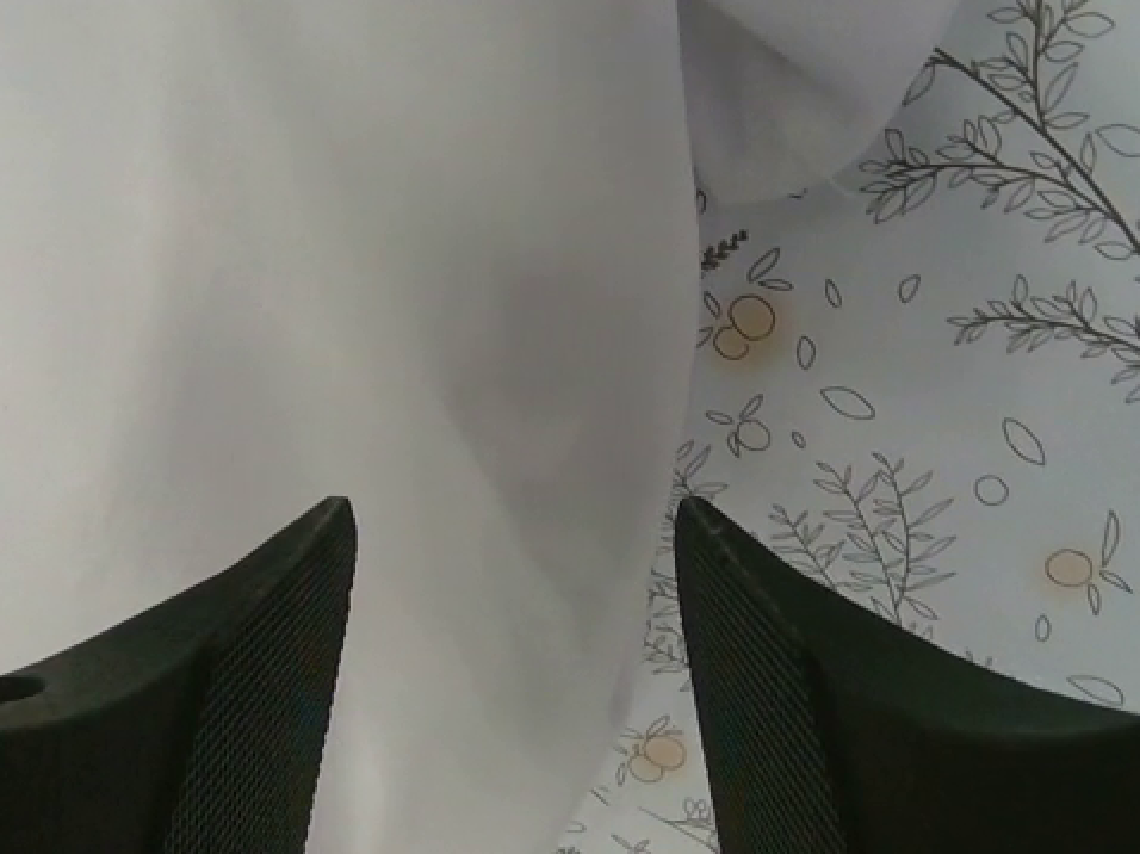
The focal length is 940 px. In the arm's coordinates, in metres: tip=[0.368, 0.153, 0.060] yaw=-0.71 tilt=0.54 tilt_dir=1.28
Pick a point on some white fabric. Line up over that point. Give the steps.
White fabric: at (211, 153)
Going straight down, the gripper lands at: (569, 407)
Gap right in the image ~ -0.074 m
Gap up in the image ~ 0.049 m
Image right, in the arm's axes = (cos(yaw), sin(yaw)) = (cos(-0.71), sin(-0.71)) = (0.758, -0.652)
Image up, in the arm's axes = (-sin(yaw), cos(yaw)) = (0.652, 0.758)
Move = gap right * image right + gap up * image up = -0.074 * (0.758, -0.652) + 0.049 * (0.652, 0.758) = (-0.024, 0.085) m
Goal = tip + move = (0.368, 0.153) + (-0.024, 0.085) = (0.344, 0.238) m
Length of the move = sqrt((-0.024)**2 + 0.085**2) = 0.088 m
Lined up before the move (within 0.02 m)? 0.088 >= 0.02, so no
